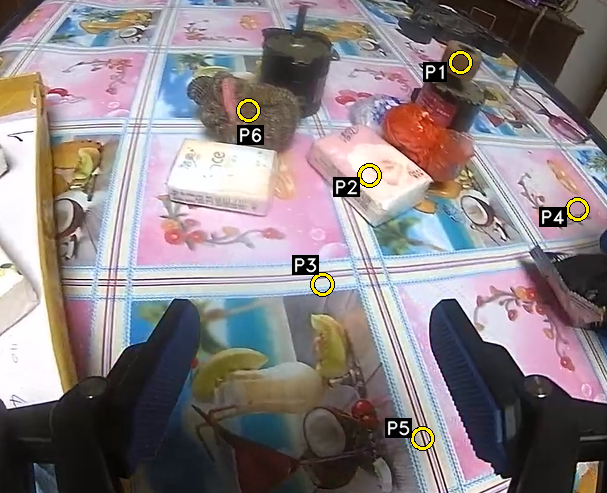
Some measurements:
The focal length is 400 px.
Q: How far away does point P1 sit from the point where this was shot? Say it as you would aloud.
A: twenty-nine centimetres
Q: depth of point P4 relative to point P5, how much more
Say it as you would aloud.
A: fifteen centimetres
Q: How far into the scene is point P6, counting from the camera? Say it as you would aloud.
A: twenty-seven centimetres
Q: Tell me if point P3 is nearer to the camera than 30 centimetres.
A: yes
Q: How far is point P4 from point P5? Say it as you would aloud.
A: twenty-nine centimetres
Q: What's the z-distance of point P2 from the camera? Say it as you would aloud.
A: twenty-seven centimetres
